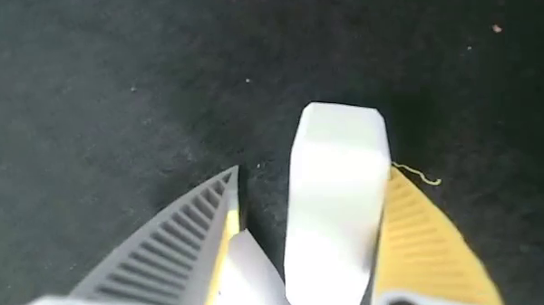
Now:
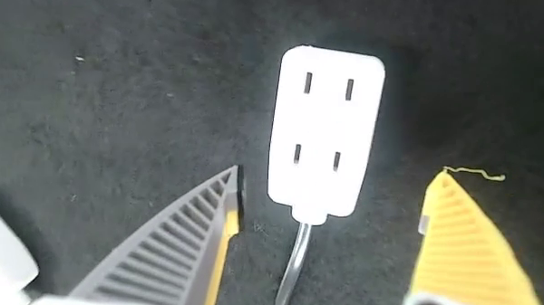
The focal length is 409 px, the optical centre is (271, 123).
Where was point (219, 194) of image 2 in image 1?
on the gripper
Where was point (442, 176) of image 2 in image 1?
moved
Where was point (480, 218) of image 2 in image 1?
on the gripper
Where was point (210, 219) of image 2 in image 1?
on the gripper
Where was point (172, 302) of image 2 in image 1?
on the gripper
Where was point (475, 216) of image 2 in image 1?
on the gripper
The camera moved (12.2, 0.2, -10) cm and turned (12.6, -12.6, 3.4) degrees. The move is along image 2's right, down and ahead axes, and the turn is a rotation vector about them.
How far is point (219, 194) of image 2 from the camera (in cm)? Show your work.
Match in image 1: it moves with the camera, so can't triangulate
Estimated depth ≈ 11.9 cm
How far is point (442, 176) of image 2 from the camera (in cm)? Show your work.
Match in image 1: it moved, so can't triangulate
Estimated depth ≈ 13.0 cm
